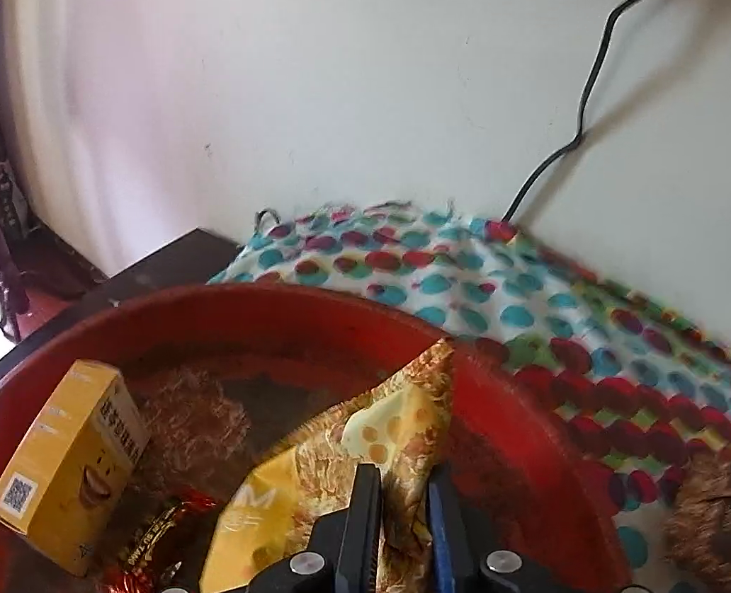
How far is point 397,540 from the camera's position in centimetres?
9.8

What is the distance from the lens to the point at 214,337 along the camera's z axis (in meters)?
0.248

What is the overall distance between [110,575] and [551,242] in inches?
15.31

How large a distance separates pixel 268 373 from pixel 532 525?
0.162 metres

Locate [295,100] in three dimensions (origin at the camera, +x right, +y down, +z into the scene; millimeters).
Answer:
(-82, -225, 457)

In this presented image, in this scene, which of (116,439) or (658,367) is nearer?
(116,439)

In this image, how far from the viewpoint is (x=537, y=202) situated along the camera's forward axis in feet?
1.148

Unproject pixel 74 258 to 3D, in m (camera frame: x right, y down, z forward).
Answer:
(-1.065, -0.184, 1.347)

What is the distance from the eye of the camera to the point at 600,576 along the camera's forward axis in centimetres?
12.3

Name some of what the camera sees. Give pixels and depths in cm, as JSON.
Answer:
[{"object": "red tray", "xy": [514, 412], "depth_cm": 18.9}]

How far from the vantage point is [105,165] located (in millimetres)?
851

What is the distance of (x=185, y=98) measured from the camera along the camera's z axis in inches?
22.44

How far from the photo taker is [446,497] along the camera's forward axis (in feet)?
0.306

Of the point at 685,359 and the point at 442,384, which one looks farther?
the point at 685,359

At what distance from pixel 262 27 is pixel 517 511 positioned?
0.524m

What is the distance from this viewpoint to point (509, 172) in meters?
0.353

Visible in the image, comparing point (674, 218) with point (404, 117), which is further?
point (404, 117)

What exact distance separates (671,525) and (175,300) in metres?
0.284
